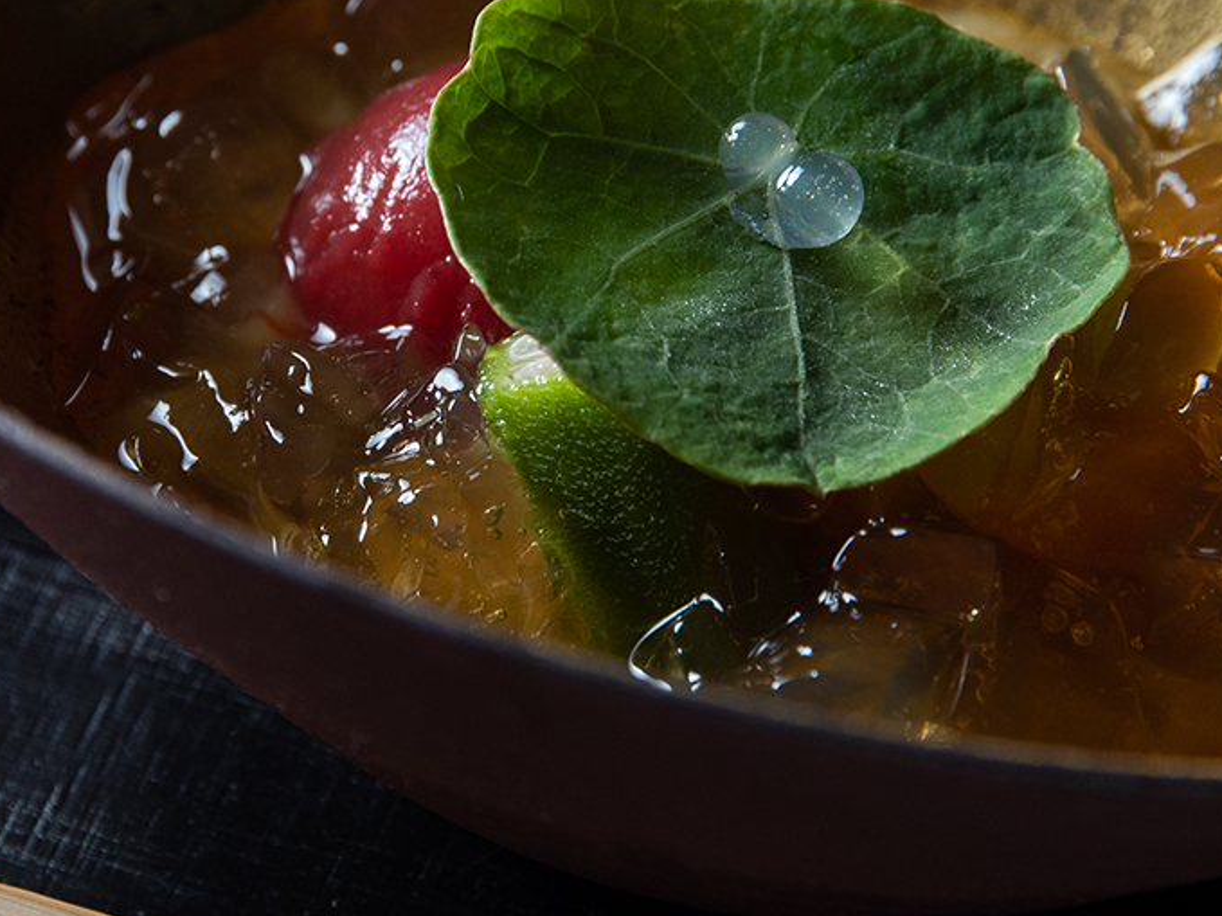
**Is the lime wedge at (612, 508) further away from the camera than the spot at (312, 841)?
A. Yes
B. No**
B

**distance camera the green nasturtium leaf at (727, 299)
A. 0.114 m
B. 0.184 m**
B

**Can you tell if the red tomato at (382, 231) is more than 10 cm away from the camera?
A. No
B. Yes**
B

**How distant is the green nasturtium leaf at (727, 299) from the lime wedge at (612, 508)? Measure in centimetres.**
1.4 cm

